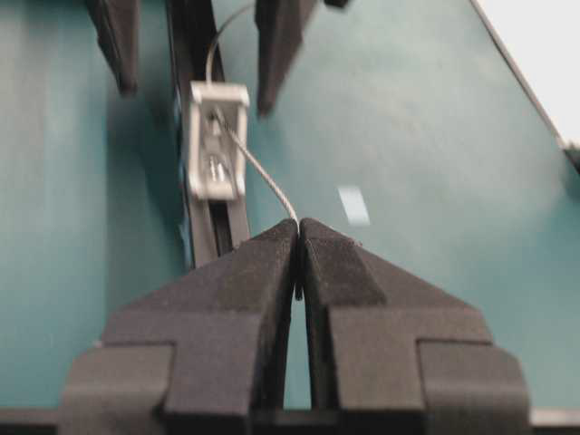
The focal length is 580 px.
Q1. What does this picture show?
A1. A close view past two dark, segmented gripper fingers pinching a thin, light-coloured wire, with a small whitish block on a dark bar and blurry dark prongs beyond it, all against a blue-green surface.

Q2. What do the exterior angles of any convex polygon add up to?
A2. 360 degrees

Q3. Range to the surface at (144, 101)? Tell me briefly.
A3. 27.1 cm from the camera.

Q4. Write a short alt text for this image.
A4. Dark gripper fingers hold a thin wire that leads to a small pale block over a teal surface.

